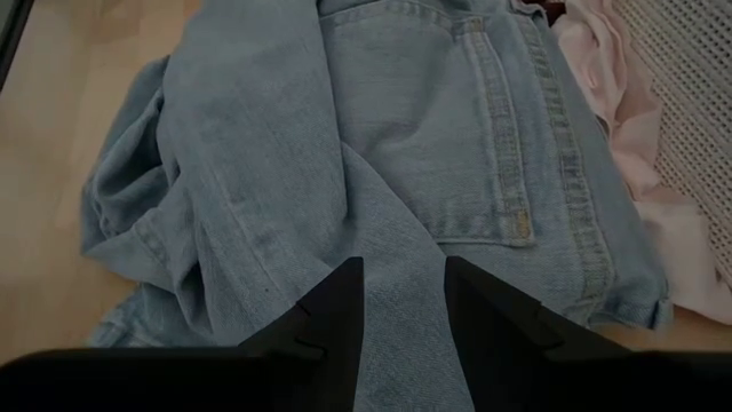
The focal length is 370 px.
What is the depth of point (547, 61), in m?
0.191
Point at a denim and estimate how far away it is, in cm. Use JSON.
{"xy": [344, 129], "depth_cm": 19.2}
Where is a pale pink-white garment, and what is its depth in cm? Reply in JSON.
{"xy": [609, 68], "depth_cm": 20.5}
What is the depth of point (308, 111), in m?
0.185
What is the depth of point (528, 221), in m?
0.156
